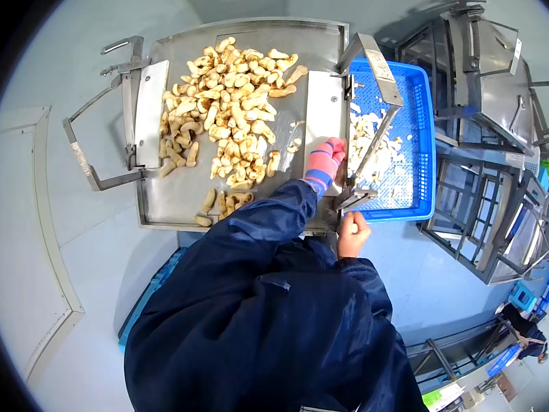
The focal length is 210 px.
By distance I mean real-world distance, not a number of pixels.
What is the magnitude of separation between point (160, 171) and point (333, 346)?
55.7cm

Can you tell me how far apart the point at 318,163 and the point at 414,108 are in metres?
0.586

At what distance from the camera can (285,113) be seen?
19.21 inches

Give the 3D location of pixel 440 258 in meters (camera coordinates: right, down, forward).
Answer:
(1.378, 0.431, 1.328)

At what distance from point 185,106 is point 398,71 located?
2.425 feet

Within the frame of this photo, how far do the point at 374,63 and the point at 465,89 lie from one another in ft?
2.149

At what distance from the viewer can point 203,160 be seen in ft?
1.707

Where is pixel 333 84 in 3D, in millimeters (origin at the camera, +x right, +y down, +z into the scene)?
(132, -298, 440)

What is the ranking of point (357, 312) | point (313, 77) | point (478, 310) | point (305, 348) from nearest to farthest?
point (305, 348) → point (357, 312) → point (313, 77) → point (478, 310)

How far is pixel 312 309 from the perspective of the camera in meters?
0.199

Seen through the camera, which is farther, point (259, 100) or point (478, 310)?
point (478, 310)

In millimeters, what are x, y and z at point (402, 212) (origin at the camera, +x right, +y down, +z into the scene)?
(475, 21, 690)

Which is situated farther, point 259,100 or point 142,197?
point 142,197

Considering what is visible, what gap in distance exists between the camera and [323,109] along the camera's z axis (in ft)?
1.514

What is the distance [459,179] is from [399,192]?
102.4 cm

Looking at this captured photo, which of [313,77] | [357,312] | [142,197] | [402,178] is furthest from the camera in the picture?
[402,178]

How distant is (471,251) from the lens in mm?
765

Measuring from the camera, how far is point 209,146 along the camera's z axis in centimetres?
51.6

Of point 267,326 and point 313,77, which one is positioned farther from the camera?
point 313,77

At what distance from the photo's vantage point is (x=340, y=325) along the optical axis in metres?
0.189

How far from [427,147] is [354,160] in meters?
0.297

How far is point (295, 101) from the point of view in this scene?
47.4cm

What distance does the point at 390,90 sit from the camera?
0.207 m
